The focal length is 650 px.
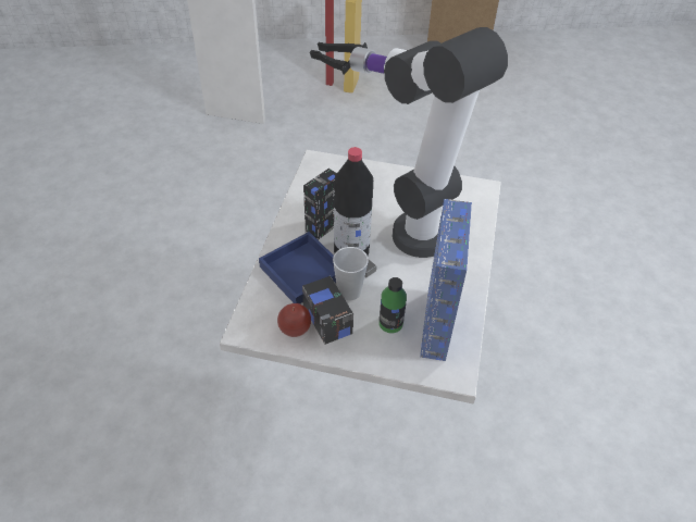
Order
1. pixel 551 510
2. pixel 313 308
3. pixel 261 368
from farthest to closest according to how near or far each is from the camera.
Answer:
pixel 261 368
pixel 551 510
pixel 313 308

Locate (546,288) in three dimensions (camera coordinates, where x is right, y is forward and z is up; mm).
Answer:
(783, 2570, -109)

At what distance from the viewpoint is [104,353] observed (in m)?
2.32

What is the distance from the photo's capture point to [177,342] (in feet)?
7.75

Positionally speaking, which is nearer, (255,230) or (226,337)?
(226,337)

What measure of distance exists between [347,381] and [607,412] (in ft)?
2.91

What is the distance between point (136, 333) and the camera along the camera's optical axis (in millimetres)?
2385

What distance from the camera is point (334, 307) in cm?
140.6

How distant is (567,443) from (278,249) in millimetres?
1211

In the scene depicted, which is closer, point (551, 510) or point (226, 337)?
point (226, 337)

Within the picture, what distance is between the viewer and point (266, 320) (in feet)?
4.83

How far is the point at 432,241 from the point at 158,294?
1320mm

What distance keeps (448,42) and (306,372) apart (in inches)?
54.48

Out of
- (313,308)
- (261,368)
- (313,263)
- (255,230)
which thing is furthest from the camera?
(255,230)

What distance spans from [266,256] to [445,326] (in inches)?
19.02

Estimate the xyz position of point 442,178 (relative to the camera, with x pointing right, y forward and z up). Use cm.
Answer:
(21.0, 145.2, 18.3)

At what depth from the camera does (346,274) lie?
1.43 m

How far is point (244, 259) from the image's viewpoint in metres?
2.64

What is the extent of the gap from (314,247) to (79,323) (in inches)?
48.60

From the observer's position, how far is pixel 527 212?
2.86m

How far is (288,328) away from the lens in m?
1.40

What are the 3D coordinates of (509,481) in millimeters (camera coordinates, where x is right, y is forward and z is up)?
(505, 2035, -688)

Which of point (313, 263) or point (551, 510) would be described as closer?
point (313, 263)
